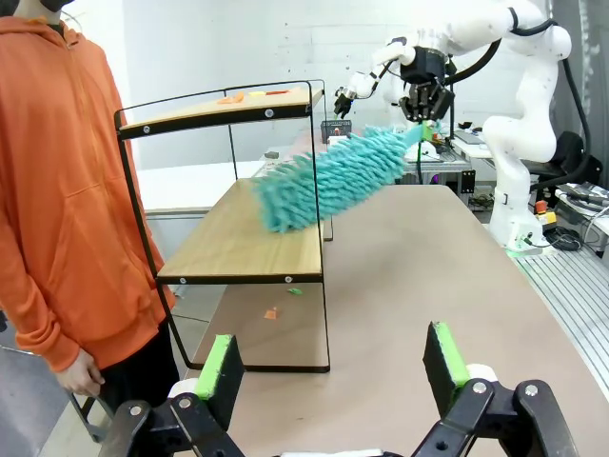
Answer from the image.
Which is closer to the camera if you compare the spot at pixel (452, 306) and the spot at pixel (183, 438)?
spot at pixel (183, 438)

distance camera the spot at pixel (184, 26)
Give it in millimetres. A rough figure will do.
2287

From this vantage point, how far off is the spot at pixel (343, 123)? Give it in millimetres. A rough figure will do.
2175

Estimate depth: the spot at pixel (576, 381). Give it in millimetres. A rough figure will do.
347

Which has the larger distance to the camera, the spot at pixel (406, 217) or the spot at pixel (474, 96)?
spot at pixel (474, 96)

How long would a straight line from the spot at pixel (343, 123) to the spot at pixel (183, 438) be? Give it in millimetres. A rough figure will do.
2248

